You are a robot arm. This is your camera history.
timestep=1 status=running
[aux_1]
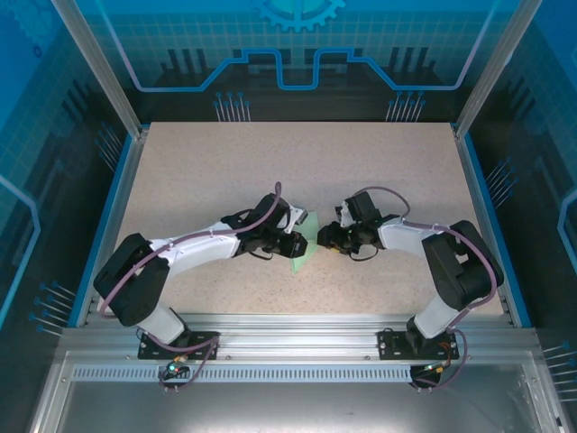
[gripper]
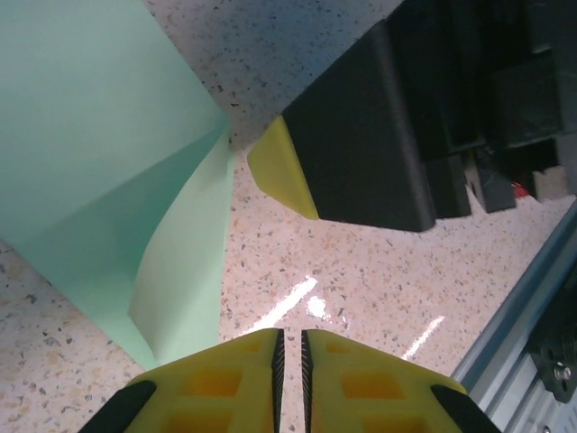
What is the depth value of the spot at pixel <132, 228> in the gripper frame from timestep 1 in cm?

15.0 centimetres

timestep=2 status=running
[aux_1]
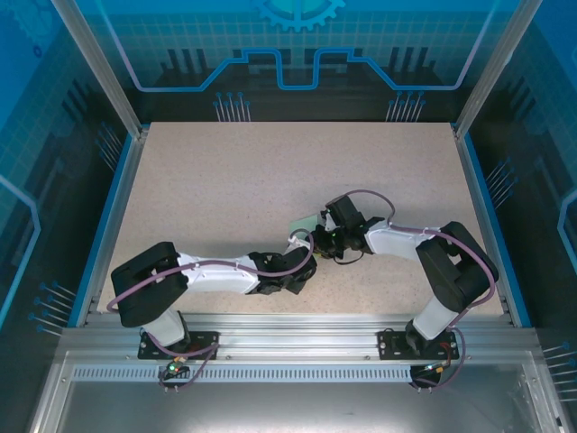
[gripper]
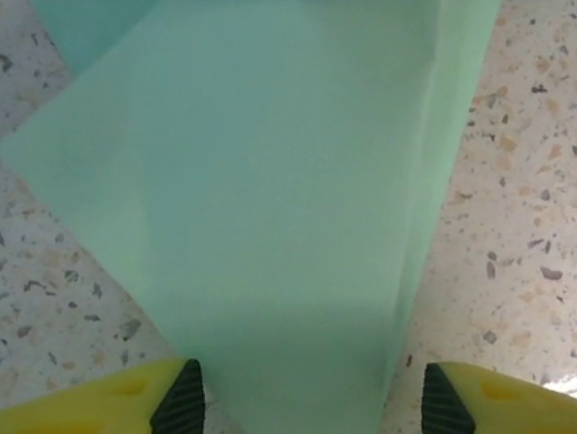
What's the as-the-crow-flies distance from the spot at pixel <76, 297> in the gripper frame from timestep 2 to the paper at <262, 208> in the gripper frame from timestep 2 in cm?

4.0 centimetres

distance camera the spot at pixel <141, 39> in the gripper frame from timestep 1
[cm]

15.5 centimetres

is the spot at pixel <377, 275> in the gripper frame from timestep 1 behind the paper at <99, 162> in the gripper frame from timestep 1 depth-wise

yes

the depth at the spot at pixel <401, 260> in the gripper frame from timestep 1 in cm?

22.5 centimetres

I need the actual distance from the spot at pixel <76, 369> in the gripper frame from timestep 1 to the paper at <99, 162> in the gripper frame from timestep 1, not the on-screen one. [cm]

8.3 centimetres

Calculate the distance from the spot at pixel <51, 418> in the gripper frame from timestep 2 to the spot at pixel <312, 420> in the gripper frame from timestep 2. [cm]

5.4 centimetres

